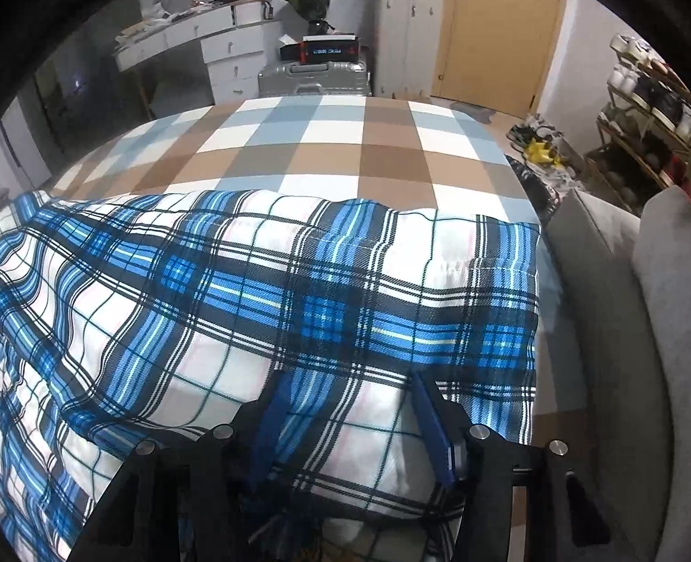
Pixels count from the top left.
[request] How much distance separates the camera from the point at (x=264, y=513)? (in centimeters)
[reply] 7.5 cm
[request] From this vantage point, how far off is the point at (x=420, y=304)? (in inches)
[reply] 4.7 in
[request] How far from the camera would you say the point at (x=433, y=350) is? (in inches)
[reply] 4.5 in
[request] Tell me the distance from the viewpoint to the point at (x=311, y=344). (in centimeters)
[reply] 11.7 cm
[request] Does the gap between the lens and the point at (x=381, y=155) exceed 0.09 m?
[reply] Yep
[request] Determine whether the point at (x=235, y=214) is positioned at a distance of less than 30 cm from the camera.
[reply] Yep
